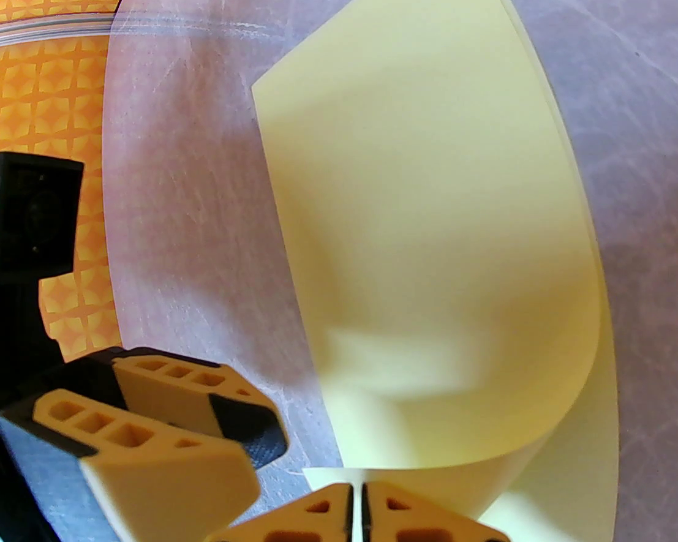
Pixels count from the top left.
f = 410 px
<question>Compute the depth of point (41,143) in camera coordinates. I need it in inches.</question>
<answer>19.9 inches.</answer>
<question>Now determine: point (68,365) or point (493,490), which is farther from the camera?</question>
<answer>Point (68,365).</answer>
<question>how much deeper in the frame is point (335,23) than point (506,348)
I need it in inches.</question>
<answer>1.0 inches.</answer>
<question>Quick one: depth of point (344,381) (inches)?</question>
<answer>5.2 inches.</answer>
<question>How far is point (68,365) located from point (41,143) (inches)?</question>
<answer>23.7 inches.</answer>
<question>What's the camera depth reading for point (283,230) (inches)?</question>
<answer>5.7 inches.</answer>
